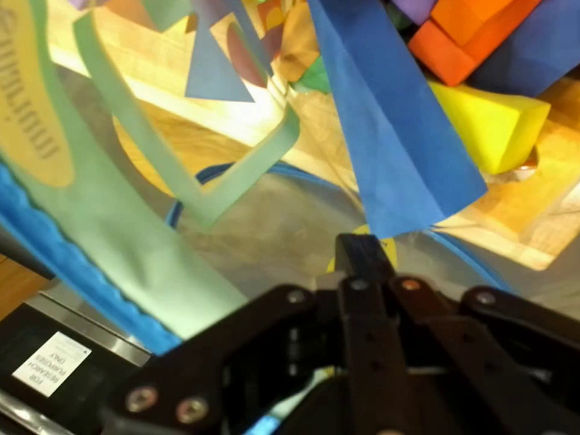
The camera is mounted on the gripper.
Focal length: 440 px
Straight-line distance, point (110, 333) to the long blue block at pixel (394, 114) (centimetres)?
Roughly 206.5 cm.
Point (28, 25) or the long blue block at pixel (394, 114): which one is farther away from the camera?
The long blue block at pixel (394, 114).
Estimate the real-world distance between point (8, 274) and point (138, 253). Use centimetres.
Roughly 239.4 cm.
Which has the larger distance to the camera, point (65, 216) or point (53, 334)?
Point (53, 334).
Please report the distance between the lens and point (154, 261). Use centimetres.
Roughly 17.5 cm.
